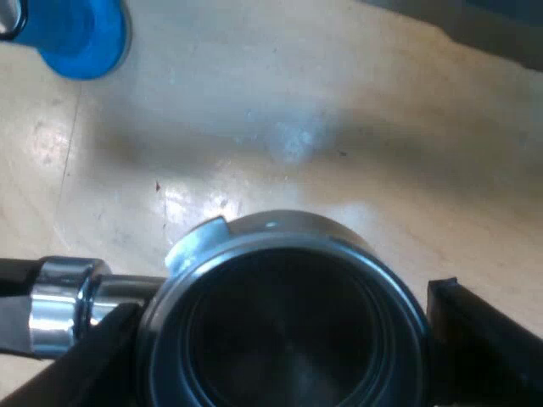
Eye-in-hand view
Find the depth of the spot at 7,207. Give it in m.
0.302m.
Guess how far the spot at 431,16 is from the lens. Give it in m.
0.242m.
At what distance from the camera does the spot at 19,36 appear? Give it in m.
0.210m.
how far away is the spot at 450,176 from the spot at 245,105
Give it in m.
0.109m.
